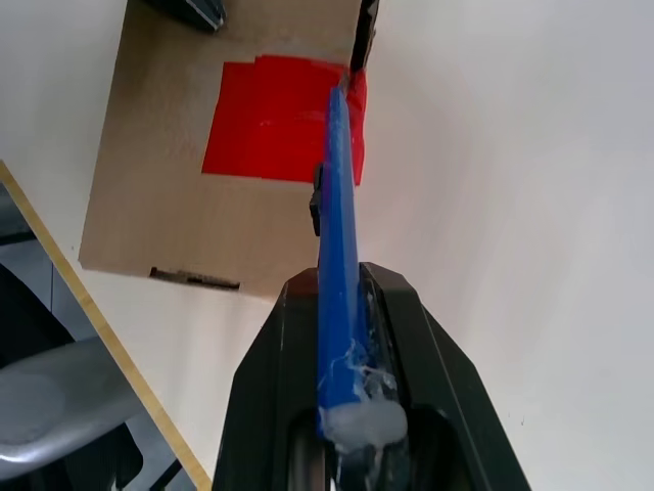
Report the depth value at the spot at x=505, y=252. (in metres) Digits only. 0.211
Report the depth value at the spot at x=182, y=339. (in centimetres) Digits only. 22.7
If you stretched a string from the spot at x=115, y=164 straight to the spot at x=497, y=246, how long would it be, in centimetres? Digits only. 18.3
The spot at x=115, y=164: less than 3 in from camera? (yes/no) no
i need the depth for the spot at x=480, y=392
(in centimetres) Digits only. 6.1
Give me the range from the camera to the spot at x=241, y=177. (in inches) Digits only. 6.1
